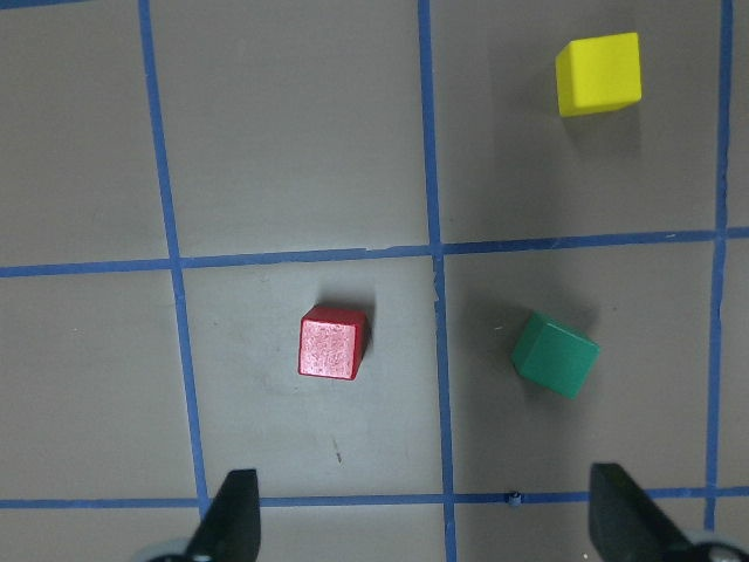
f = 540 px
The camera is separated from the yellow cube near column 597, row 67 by 16.0 inches.
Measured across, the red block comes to 2.1 inches.
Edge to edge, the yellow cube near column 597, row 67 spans 2.4 inches.
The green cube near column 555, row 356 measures 2.4 inches across.
